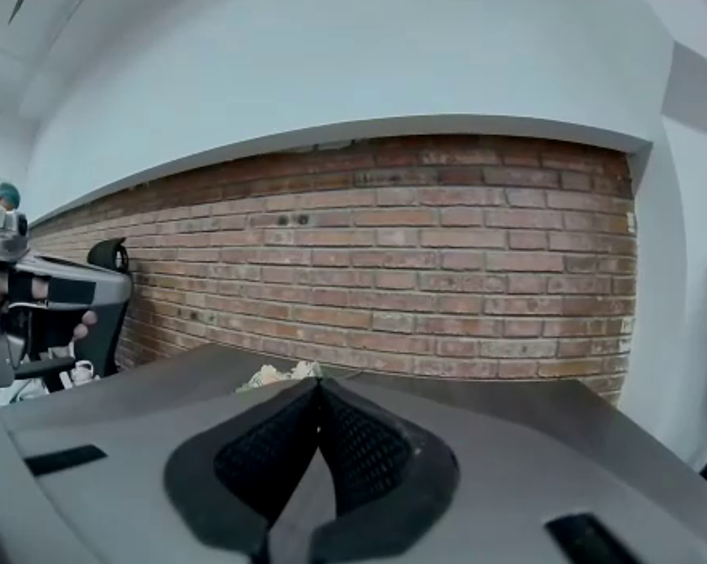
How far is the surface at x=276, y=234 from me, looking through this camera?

Roughly 72.2 cm.

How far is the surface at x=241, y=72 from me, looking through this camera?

Roughly 57.6 cm.

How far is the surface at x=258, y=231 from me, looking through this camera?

Roughly 73.4 cm.

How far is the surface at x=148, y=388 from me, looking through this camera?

Roughly 42.0 cm.

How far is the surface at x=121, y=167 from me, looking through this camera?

Roughly 72.6 cm.

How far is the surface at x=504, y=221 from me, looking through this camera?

Roughly 59.0 cm.

